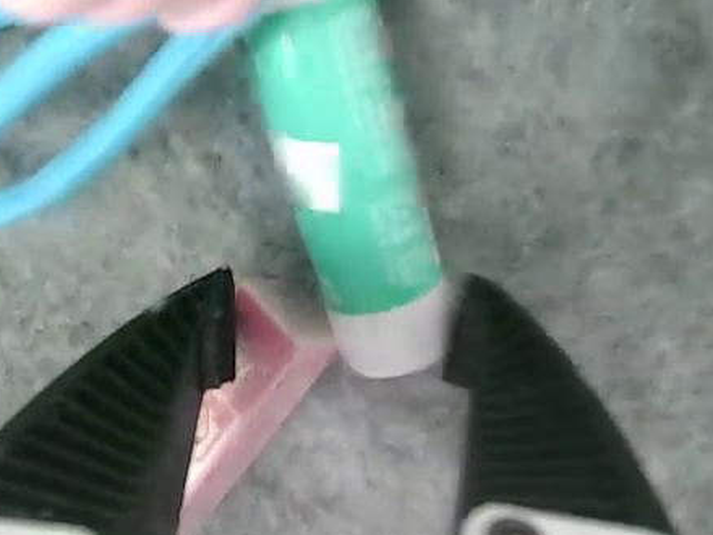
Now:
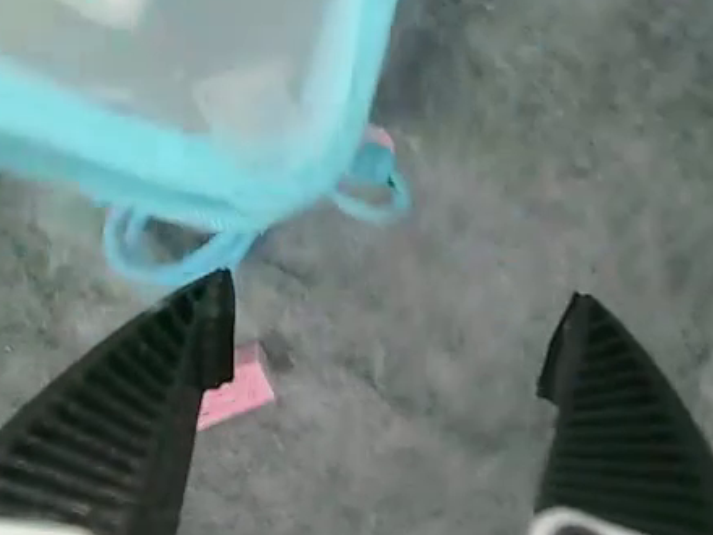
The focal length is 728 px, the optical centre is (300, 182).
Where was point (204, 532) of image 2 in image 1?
out of view
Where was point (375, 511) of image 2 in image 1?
out of view
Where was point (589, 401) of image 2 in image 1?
on the gripper
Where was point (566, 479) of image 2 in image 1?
on the gripper
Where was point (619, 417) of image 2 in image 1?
on the gripper
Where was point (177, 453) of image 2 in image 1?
on the gripper
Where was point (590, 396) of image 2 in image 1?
on the gripper
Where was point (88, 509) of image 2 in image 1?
on the gripper
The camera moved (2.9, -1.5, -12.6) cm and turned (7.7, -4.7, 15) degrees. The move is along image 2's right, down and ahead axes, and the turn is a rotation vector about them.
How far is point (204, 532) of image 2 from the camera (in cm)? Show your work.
Match in image 1: out of view, so can't triangulate
Depth by eye ~ 27.5 cm
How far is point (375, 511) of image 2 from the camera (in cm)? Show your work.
Match in image 1: out of view, so can't triangulate
Depth by eye ~ 27.4 cm
